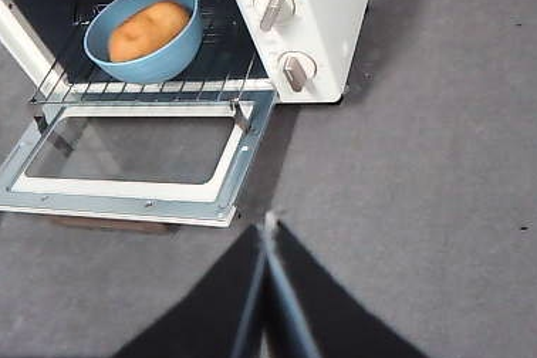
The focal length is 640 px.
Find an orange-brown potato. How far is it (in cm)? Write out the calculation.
Position in the image: (148, 30)
Edge pixels: (108, 54), (183, 9)
Span in pixels = sqrt((183 - 108)^2 + (54 - 9)^2) = 87 px
True span: about 9.1 cm
Distance from the camera = focal length * true span / span in pixels = 640 * 9.1 / 87 = 66.9 cm
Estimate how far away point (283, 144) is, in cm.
65.2
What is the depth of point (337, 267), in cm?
54.0
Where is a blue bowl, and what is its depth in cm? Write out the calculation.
Position in the image: (169, 60)
Edge pixels: (85, 33), (202, 33)
Span in pixels = 202 - 85 = 117 px
True span: about 12.4 cm
Distance from the camera = focal length * true span / span in pixels = 640 * 12.4 / 117 = 67.8 cm
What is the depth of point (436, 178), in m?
0.570
